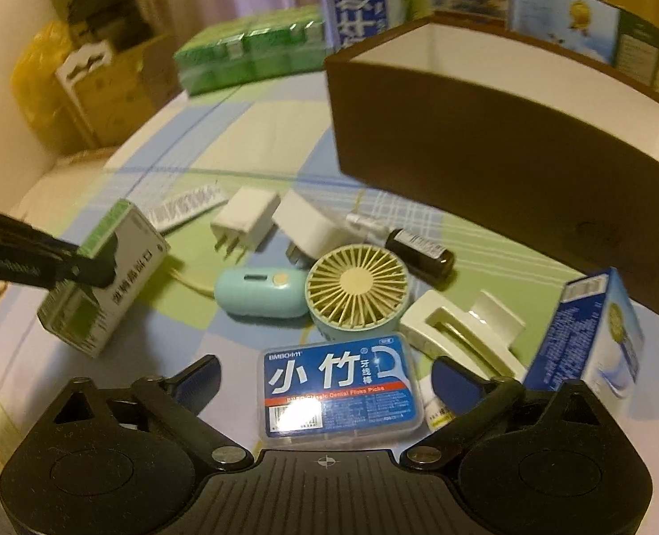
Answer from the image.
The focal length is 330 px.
Operator: What depth does the camera see point (252, 530) at? Roughly is fine.
Robot: 4 cm
Operator: What depth does the camera see point (590, 361) at?
(A) 6 cm (B) 3 cm (C) 11 cm
Robot: C
Operator: What depth does the camera see point (458, 492) at?
(A) 15 cm (B) 4 cm (C) 8 cm (D) 28 cm
Robot: B
Operator: What depth does the camera see point (603, 220) at?
(A) 27 cm (B) 7 cm (C) 11 cm (D) 17 cm
Robot: D
Operator: What depth does the camera see point (370, 410) at?
(A) 15 cm (B) 30 cm (C) 59 cm
Robot: A
Operator: What depth does the camera see point (507, 359) at?
(A) 16 cm (B) 29 cm
Robot: A
